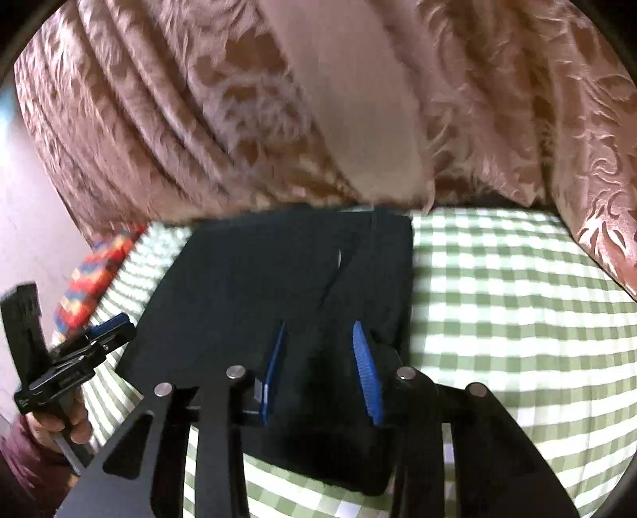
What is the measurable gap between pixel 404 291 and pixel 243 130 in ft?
0.858

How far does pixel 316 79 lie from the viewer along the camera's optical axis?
17.5cm

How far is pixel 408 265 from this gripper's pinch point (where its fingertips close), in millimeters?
70

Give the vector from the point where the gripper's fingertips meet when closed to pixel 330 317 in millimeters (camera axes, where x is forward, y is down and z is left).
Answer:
(7, -8, -6)

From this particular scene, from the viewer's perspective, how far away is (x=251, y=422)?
0.058 metres

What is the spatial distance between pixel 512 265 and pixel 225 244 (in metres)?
0.283

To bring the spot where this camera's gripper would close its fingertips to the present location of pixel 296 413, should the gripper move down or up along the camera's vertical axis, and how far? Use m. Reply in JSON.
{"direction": "down", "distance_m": 0.038}

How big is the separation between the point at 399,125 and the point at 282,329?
208mm

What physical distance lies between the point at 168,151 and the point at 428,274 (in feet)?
1.319

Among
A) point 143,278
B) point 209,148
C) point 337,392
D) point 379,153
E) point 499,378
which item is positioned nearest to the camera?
point 337,392

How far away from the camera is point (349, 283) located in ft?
0.487

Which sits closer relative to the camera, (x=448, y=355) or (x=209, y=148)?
(x=448, y=355)

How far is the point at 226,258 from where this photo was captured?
0.207 m

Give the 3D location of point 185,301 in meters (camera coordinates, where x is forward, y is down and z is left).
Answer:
(0.193, 0.031, 0.117)

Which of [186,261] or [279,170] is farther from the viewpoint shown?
[279,170]

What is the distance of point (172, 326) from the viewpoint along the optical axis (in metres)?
0.183

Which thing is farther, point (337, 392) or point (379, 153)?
point (379, 153)

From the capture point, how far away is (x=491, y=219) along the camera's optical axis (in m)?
0.232

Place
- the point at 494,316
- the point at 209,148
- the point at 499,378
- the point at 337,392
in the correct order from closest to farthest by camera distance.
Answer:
the point at 337,392
the point at 499,378
the point at 494,316
the point at 209,148

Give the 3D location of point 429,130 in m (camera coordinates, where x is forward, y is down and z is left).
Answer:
(0.190, -0.130, -0.106)

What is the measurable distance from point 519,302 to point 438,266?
3.55 inches

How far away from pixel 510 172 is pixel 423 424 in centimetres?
28.7

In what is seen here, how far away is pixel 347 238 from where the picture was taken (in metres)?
0.174

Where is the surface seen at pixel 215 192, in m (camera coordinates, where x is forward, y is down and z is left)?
(0.369, -0.124, 0.171)

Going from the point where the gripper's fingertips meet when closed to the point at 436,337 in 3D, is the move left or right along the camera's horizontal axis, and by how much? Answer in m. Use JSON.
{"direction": "right", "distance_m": 0.094}

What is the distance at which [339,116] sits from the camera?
20.5cm

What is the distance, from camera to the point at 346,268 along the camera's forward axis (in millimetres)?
157
